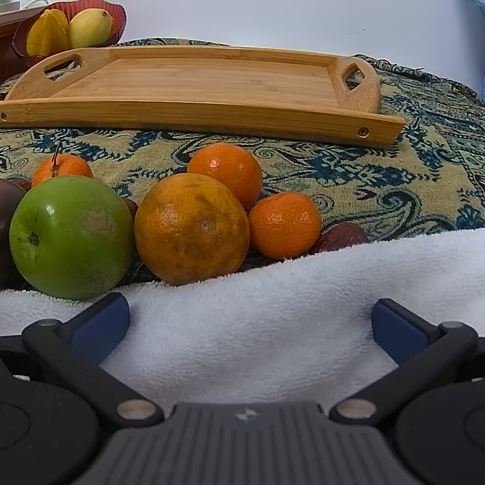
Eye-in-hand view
Input: Which sits closer to the camera, the apple at pixel column 71, row 227 or the wooden tray, in this frame?
Output: The apple
Input: What does the orange at pixel column 191, row 227 measure across?
Output: 4.9 centimeters
Input: Quick one: depth of the orange at pixel column 191, row 227?
Output: 14.8 centimeters
Input: At what distance from the camera does the patterned cloth at pixel column 461, row 165 appear?
Output: 26.9 centimeters
